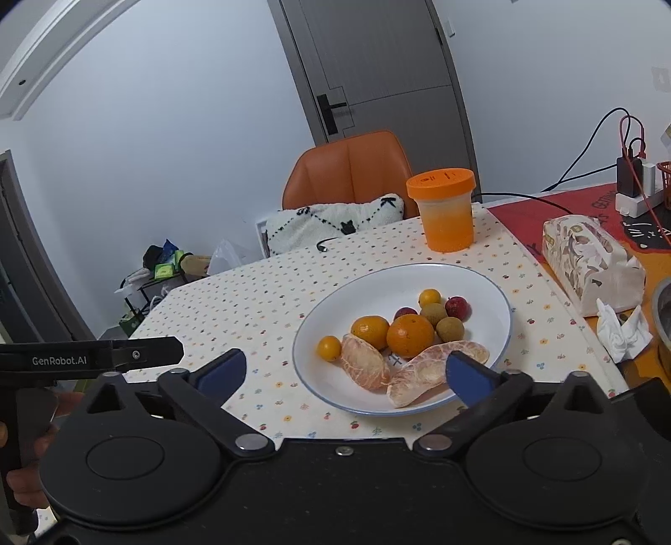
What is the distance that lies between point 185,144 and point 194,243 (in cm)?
66.1

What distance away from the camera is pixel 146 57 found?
4.295 feet

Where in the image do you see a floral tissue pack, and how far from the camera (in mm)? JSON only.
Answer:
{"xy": [590, 260], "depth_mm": 234}

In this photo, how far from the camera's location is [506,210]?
510mm

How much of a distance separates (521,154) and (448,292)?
3.808 ft

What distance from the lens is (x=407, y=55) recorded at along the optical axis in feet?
4.58

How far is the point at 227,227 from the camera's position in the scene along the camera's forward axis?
1.88 metres

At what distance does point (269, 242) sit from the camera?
102.6cm

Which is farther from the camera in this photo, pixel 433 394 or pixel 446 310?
pixel 446 310

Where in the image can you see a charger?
[629,175]

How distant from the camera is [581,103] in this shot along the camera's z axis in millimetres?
613

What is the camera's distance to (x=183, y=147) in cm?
162.7

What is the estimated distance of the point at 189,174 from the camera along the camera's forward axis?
1.71 meters

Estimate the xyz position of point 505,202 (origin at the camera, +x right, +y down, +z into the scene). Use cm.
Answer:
(31.4, -14.5, 54.2)

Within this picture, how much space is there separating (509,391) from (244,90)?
1.89 metres

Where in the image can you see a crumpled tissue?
(620, 330)

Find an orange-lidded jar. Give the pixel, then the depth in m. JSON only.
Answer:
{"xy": [446, 214], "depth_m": 0.417}

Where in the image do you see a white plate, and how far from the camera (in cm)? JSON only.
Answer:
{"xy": [462, 281], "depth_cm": 31.8}

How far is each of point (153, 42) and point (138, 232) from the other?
1326 millimetres

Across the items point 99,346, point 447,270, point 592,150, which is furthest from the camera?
point 592,150

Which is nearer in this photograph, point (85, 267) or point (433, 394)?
point (433, 394)

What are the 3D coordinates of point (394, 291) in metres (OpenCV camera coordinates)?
(0.058, 0.017, 0.361)
